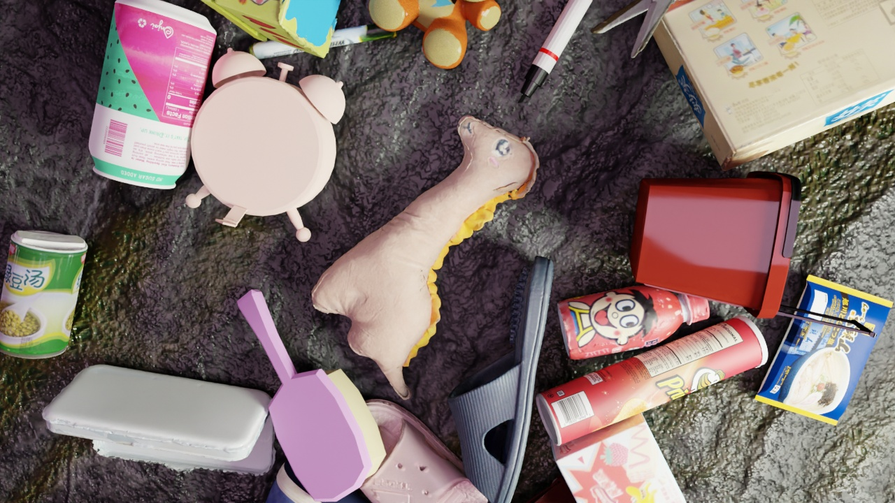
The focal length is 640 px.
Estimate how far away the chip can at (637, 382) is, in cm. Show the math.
Edge pixels: (542, 423), (761, 335)
True size across the view ~ 22.4 cm
Apparent size = sqrt((761 - 542)**2 + (423 - 335)**2) = 236 px
Depth = focal length * true size / apparent size = 640 * 22.4 / 236 = 60.7 cm
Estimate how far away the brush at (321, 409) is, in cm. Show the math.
Edge pixels: (255, 290), (355, 490)
True size across the view ~ 23.0 cm
Apparent size = sqrt((355 - 255)**2 + (490 - 290)**2) = 224 px
Depth = focal length * true size / apparent size = 640 * 23.0 / 224 = 65.7 cm
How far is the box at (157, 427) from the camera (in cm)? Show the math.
Edge pixels: (41, 413), (275, 452)
True size across the view ~ 24.1 cm
Apparent size = sqrt((275 - 41)**2 + (452 - 413)**2) = 237 px
Depth = focal length * true size / apparent size = 640 * 24.1 / 237 = 65.1 cm
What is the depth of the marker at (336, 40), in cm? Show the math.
Edge pixels: (252, 54), (394, 32)
True size across the view ~ 14.0 cm
Apparent size = sqrt((394 - 252)**2 + (54 - 32)**2) = 144 px
Depth = focal length * true size / apparent size = 640 * 14.0 / 144 = 62.2 cm
